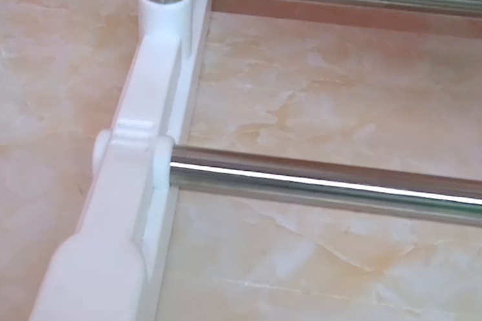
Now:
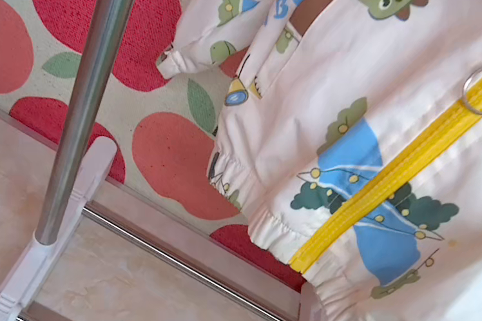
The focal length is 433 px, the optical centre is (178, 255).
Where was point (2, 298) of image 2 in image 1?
[123, 129]
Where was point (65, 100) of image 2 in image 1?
out of view
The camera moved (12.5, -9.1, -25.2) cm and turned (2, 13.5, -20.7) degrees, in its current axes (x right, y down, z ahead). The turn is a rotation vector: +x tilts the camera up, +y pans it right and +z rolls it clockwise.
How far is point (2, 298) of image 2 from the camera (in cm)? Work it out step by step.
In image 1: (123, 129)
Lens distortion: small, but non-square pixels can throw off triangulation
Estimated depth ≈ 41.7 cm
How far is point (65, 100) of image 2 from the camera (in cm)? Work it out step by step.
In image 1: out of view, so can't triangulate
Estimated depth ≈ 57.2 cm
